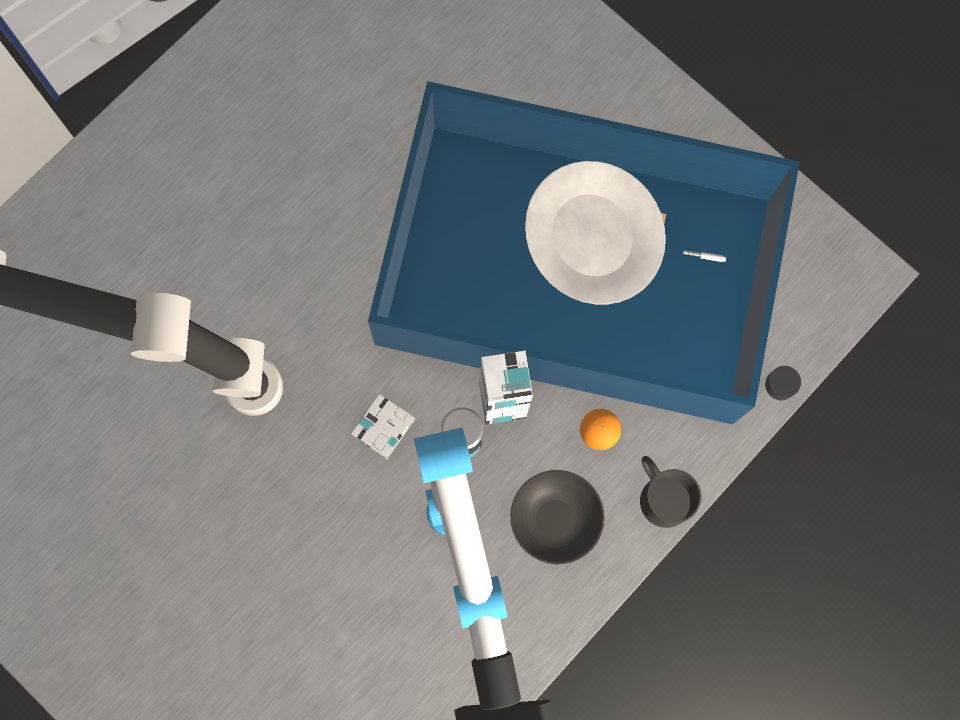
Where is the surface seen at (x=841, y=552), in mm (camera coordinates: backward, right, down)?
(-2952, 790, 420)

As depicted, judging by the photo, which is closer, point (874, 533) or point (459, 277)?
point (459, 277)

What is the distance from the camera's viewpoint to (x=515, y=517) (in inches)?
84.17

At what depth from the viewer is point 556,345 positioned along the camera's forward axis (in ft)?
7.298

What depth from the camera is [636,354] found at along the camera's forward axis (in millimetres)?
2223

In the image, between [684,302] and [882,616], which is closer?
[684,302]

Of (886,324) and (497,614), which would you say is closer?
(497,614)

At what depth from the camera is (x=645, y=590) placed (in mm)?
2928

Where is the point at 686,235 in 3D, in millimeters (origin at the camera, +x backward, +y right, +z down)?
(-2267, 346, -209)

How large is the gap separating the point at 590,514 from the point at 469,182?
23.33 inches

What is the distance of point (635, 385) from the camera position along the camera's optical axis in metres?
2.080

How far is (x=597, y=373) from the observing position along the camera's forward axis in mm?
2057

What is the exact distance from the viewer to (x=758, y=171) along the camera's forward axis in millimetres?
2167

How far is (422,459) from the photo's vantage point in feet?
5.190

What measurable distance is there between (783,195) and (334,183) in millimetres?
740

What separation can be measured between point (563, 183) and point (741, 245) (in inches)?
12.87

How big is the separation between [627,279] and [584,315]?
100mm
